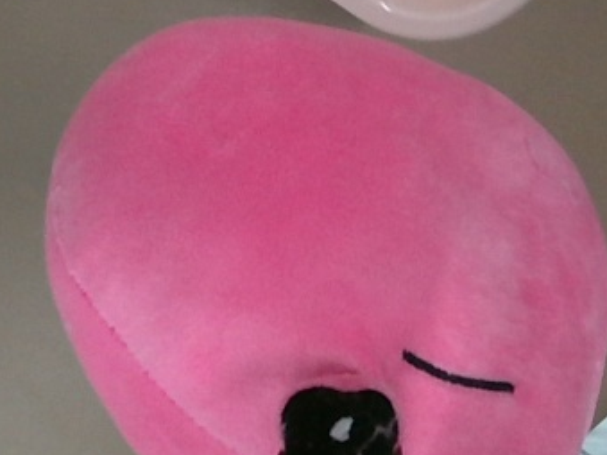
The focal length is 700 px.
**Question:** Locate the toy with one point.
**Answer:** x=332, y=260

